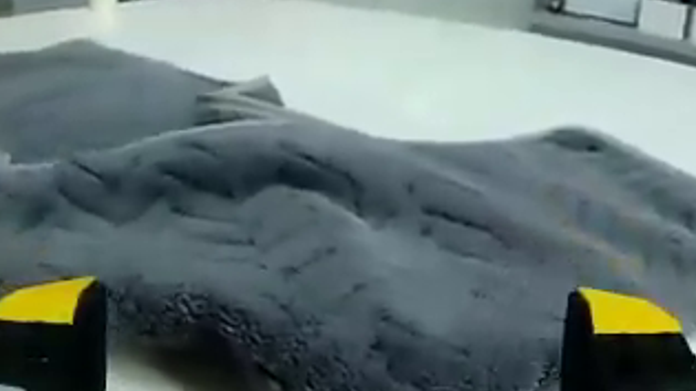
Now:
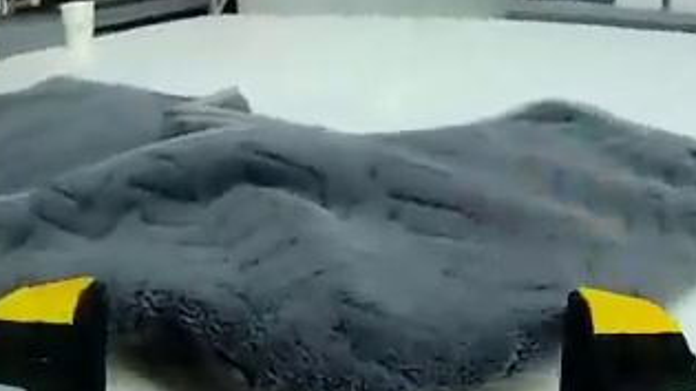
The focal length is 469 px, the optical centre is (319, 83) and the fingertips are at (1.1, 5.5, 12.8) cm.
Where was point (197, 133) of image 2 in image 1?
[231, 123]
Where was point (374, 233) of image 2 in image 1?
[408, 247]
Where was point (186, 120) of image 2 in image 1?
[220, 108]
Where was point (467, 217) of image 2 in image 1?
[496, 239]
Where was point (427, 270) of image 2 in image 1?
[458, 290]
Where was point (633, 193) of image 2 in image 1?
[653, 233]
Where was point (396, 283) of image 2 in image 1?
[430, 302]
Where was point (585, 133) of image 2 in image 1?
[610, 165]
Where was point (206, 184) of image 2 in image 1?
[242, 180]
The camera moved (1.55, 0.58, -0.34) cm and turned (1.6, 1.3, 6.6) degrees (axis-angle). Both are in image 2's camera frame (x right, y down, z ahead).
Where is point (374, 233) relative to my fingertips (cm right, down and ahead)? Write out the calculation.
Same point in image 1: (408, 247)
Lens distortion: small
Corrected for the turn = (408, 247) rotated by (-1.6, -1.3, -6.6) degrees = (417, 250)
Disparity in x = 417 − 374 = 43 px
Pixels from centre = 417 − 319 = 98 px
Depth = (focal length × move right − pixels from centre × move ahead) ÷ disparity = (469 × 1.55 − 98 × (-0.34)) ÷ 43 = (726.95 − (-33.32)) ÷ 43 = 760.27 ÷ 43 = 17.7 cm
Right of the camera ≈ 2.2 cm
Down from the camera ≈ 5.9 cm
From the fingertips = (right, down, depth) − fingertips = (2.2, 5.9, 17.7) − (1.1, 5.5, 12.8) = (1.1, 0.4, 4.9) cm
Would the fingertips close on that exact spot? no
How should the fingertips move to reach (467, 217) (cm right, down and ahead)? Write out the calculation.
Same point in image 1: (496, 239)
Lens distortion: too large to triangulate
Depth by eye ≈ 17.9 cm
Right of the camera ≈ 6.0 cm
Down from the camera ≈ 5.5 cm
From the fingertips = (right, down, depth) − fingertips = (6.0, 5.5, 17.9) − (1.1, 5.5, 12.8) = (4.9, 0.0, 5.1) cm
Would the fingertips close on that exact spot? no
